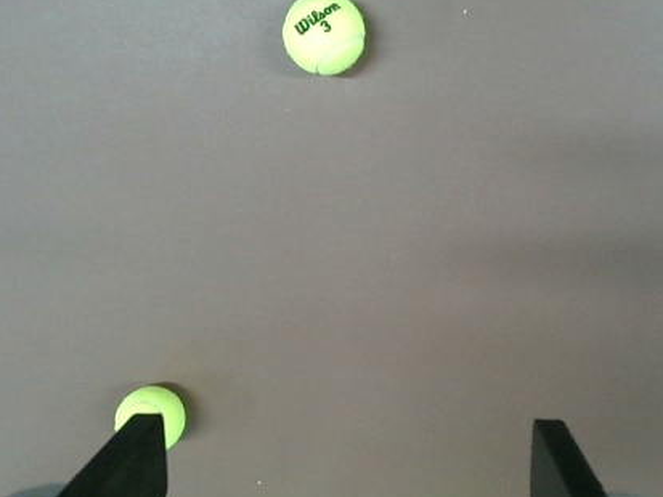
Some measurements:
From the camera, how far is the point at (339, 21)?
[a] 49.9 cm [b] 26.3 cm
a

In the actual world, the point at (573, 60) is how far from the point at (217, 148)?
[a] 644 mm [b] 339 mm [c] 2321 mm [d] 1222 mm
b

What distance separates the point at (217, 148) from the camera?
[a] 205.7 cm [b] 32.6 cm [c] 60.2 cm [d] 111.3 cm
c

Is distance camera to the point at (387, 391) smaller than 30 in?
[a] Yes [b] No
a

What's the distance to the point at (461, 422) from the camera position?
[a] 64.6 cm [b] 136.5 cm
a

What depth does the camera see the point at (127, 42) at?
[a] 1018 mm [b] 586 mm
b

